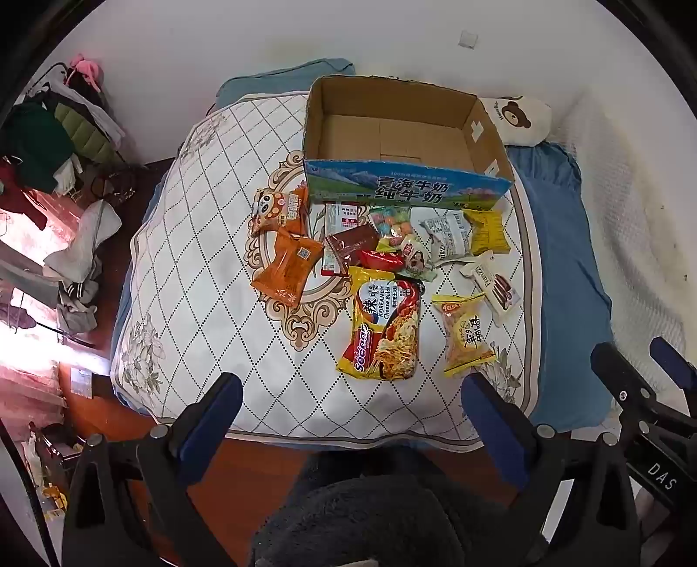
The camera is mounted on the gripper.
> In this picture, how far from the camera is the blue printed milk label at [410, 187]?
approx. 15.6 in
> In this picture, how far from the camera is the spot at [515, 197]?
approx. 18.2 in
> In this picture, how far from the camera is the spot at [358, 403]?
approx. 15.0 in
> In this picture, how far from the camera is the spot at [355, 281]?
approx. 16.4 in
> In this picture, how far from the camera is the spot at [382, 434]?
approx. 16.9 in
> In this picture, how far from the camera is the spot at [246, 286]?
approx. 16.3 in
> What's the depth to the spot at [497, 385]?
approx. 15.5 in
